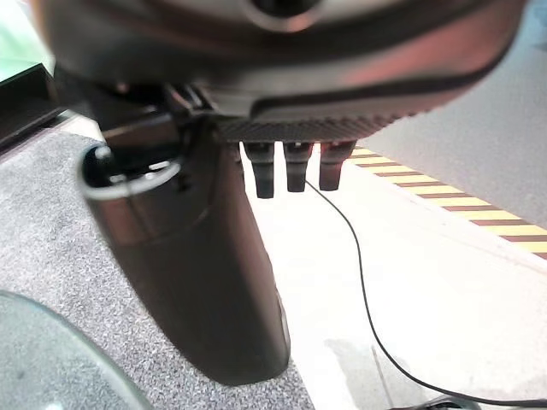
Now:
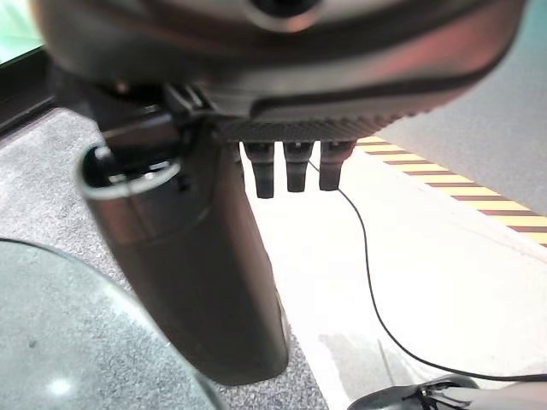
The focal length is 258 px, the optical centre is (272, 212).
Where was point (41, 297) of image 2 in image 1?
[29, 325]
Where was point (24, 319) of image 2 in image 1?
[11, 349]
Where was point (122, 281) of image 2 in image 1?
[112, 306]
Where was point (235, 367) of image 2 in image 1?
on the gripper
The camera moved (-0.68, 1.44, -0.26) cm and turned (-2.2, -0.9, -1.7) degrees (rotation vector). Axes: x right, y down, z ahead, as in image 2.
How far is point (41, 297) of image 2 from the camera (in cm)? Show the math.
Same point in image 1: (29, 325)
Lens distortion: small
Without the rotation = (29, 325) rotated by (2.2, 0.9, 1.7) degrees = (37, 305)
Parallax in y = 305 - 297 = 8 px, too small to triangulate
Depth ≈ 45.9 cm
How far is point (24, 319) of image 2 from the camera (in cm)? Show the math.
Same point in image 1: (11, 349)
Lens distortion: small
Without the rotation = (11, 349) rotated by (2.2, 0.9, 1.7) degrees = (20, 327)
Parallax in y = 327 - 319 = 8 px, too small to triangulate
Depth ≈ 43.2 cm
